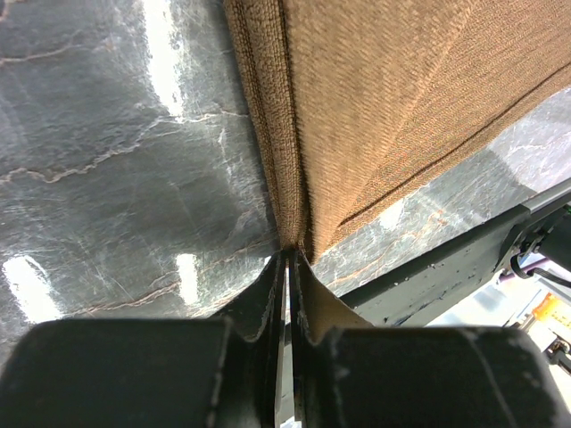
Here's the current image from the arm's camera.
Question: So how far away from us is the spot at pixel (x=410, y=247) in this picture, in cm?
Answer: 23.8 cm

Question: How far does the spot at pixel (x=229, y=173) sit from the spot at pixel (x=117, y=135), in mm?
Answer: 37 mm

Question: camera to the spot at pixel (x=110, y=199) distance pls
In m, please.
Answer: 0.096 m

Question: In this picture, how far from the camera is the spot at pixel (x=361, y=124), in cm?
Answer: 12.8 cm

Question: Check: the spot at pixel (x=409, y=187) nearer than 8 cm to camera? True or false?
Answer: false

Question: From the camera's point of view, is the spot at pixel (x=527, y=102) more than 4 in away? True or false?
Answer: true

